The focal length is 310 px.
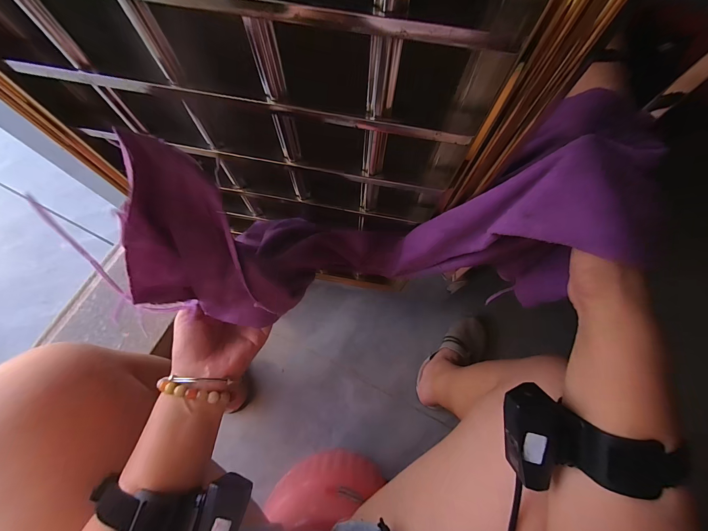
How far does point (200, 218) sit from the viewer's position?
0.24 m

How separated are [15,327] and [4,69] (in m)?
0.86

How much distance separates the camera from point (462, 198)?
0.26 metres

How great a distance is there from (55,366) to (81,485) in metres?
0.12

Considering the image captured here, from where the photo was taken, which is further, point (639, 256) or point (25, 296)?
point (25, 296)

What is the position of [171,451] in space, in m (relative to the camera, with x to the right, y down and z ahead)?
(-0.154, 0.157, 0.258)

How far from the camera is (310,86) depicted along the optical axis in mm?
240

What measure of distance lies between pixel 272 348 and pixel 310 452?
225mm

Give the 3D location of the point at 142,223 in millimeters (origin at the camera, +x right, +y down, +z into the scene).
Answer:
(-151, -30, 219)

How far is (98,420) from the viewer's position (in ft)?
1.00

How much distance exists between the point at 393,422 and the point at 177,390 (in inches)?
19.55

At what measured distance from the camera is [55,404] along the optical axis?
0.907 feet

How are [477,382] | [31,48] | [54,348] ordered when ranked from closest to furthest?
[31,48] → [54,348] → [477,382]

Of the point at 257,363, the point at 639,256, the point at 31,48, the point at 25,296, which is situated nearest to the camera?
the point at 639,256

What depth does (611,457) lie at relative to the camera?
19.7 cm

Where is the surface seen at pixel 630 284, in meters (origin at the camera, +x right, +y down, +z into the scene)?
(0.168, 0.011, 0.188)

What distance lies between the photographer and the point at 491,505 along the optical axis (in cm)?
27.3

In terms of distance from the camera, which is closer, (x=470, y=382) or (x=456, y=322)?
(x=470, y=382)

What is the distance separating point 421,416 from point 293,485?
0.28 meters

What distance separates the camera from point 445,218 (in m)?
0.27

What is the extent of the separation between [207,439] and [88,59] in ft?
1.01

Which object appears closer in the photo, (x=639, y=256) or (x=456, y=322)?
(x=639, y=256)

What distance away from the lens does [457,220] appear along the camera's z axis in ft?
0.87
